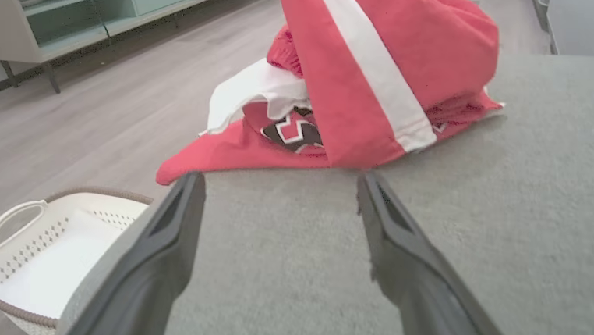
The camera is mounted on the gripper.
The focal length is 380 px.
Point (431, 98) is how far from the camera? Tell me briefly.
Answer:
Estimated at 25.2 cm.
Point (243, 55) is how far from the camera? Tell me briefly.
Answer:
Estimated at 172.5 cm.
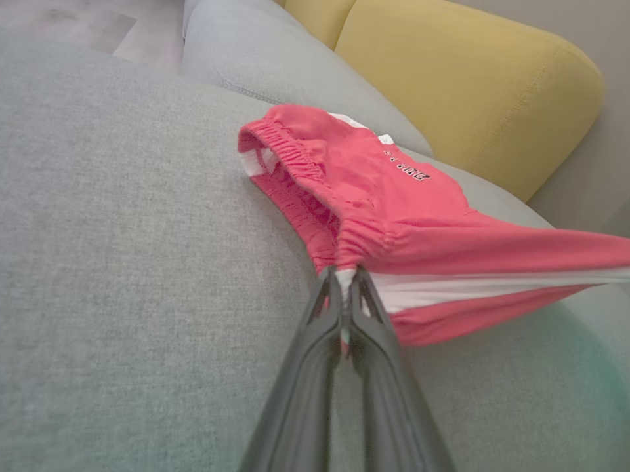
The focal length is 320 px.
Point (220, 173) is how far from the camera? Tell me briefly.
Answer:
Estimated at 22.9 cm.
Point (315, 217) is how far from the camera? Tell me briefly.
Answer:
Estimated at 20.0 cm.
